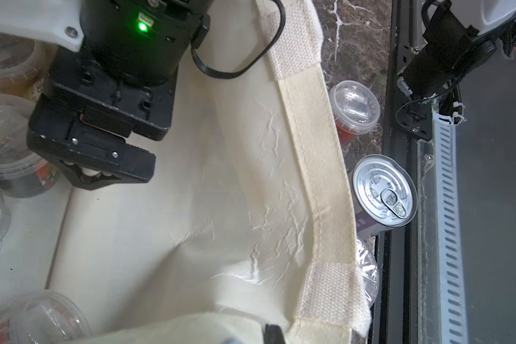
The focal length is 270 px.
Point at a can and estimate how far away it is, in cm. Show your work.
Pixel: (383, 190)
Opposite edges: (378, 154), (388, 230)
Apparent size = √((388 − 378)² + (230 − 154)²) = 77 px
Actual size ≈ 7.6 cm
Distance = focal length × actual size / apparent size = 270 × 7.6 / 77 = 26.6 cm
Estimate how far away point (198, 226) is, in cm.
26.2
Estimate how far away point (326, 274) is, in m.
0.158
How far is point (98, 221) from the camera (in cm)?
25.4
